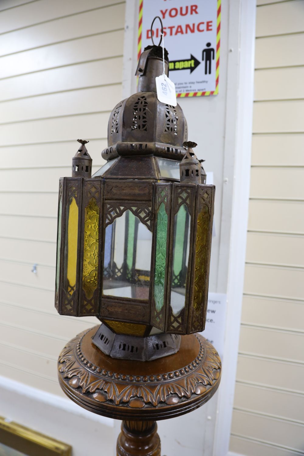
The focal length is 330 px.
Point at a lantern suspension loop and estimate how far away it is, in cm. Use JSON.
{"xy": [161, 31], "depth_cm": 61.5}
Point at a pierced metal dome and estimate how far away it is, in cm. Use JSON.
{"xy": [147, 117], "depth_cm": 55.5}
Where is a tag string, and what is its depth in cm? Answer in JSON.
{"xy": [163, 54], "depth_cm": 58.1}
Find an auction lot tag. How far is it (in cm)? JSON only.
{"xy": [166, 90], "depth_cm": 56.7}
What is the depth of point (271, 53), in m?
0.818
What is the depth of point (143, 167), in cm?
52.6
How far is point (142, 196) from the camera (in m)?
0.497
